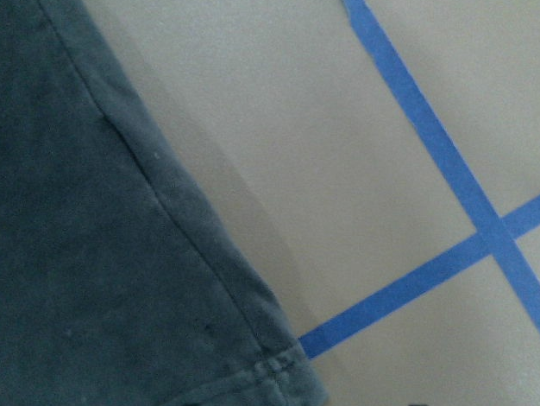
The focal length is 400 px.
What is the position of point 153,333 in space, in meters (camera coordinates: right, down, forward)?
(-0.045, 0.050, 0.155)

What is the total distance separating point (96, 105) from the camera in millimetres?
158

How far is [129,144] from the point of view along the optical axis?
15.7 centimetres

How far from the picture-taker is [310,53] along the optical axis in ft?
0.53

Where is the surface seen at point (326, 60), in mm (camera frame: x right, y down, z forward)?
(23, -57, 161)

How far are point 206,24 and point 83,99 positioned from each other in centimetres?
5.8

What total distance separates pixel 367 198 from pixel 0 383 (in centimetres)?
16.3

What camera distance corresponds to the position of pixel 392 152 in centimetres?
15.9

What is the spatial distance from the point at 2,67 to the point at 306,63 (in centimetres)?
12.4

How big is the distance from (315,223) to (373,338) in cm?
5.0

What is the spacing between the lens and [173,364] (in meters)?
0.15

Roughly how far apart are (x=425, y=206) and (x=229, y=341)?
0.304 ft

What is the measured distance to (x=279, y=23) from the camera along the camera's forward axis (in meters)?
0.16

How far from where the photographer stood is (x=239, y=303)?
0.15 meters

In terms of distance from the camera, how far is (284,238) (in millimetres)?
160

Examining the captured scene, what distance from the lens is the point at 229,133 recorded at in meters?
0.16

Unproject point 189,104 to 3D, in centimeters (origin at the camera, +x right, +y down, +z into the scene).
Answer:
(-3.3, -4.0, 16.3)

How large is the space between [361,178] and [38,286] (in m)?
0.14
